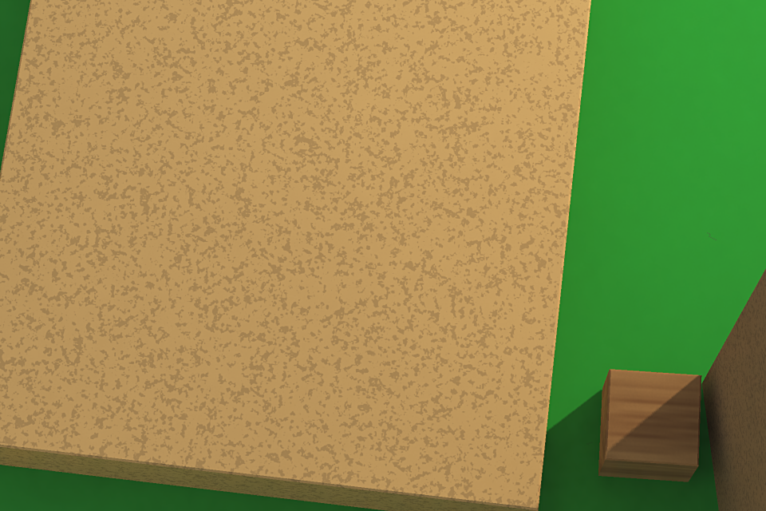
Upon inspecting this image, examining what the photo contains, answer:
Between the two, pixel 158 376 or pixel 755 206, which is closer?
pixel 158 376

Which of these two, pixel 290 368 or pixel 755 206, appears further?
pixel 755 206

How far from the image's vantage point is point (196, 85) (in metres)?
0.89

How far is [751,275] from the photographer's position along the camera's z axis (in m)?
0.91

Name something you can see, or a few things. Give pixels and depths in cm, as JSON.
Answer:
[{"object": "block", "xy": [649, 425], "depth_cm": 85.5}]

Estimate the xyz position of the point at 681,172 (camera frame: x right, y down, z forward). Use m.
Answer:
(0.122, -0.034, 0.919)

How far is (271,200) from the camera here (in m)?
0.87

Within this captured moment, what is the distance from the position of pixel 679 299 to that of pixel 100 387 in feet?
0.77

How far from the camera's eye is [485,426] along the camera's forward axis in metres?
0.85

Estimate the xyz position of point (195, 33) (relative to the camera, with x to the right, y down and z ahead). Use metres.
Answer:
(-0.075, -0.088, 0.893)

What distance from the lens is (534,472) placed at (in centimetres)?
84.3

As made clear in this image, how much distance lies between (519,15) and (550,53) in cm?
2.0

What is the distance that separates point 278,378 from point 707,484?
6.92 inches

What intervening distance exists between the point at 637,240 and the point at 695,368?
2.26 inches

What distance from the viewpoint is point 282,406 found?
851 millimetres

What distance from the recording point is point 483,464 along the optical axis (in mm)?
844

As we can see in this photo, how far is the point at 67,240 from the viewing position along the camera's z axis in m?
0.87
